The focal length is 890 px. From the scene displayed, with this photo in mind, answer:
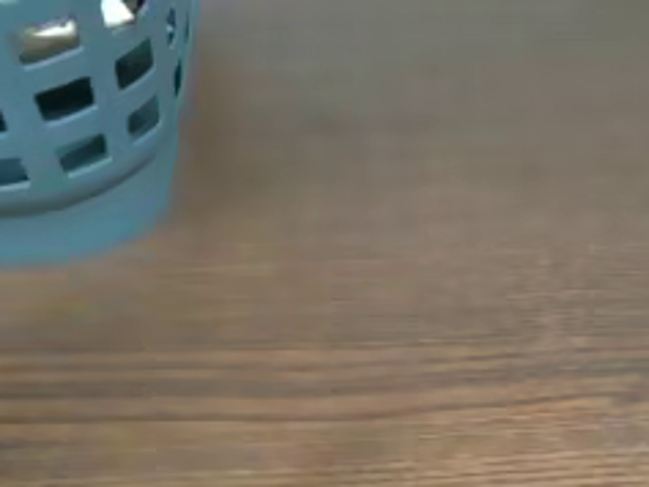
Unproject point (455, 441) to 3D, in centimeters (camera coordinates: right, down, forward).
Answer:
(4.1, 6.0, 27.0)

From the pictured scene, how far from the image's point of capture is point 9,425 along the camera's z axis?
29.1cm

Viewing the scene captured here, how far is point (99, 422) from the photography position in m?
0.289

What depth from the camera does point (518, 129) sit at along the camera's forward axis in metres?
0.375

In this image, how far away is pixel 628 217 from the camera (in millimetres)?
330

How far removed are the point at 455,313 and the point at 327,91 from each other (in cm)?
14.5

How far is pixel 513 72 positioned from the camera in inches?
15.96

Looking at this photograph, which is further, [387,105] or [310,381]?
[387,105]

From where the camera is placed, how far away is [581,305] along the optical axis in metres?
0.303

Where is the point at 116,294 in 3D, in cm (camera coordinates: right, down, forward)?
(-7.3, 1.8, 32.8)

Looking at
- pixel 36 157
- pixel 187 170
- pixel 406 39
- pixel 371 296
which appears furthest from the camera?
pixel 406 39

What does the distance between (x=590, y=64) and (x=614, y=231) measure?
11.2cm

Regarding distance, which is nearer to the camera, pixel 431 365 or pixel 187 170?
pixel 431 365

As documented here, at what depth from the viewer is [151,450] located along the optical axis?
0.280m

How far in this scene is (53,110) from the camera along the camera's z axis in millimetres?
284

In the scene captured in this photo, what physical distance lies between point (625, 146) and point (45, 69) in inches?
8.96

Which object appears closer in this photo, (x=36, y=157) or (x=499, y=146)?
(x=36, y=157)

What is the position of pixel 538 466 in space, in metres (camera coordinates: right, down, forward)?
(0.064, 0.066, 0.261)

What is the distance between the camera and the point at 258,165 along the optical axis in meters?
0.372

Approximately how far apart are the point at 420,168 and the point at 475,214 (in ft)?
0.117

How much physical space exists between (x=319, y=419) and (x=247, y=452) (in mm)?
24

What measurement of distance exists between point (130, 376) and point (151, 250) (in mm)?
58

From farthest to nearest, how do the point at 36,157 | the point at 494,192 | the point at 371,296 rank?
the point at 494,192, the point at 371,296, the point at 36,157
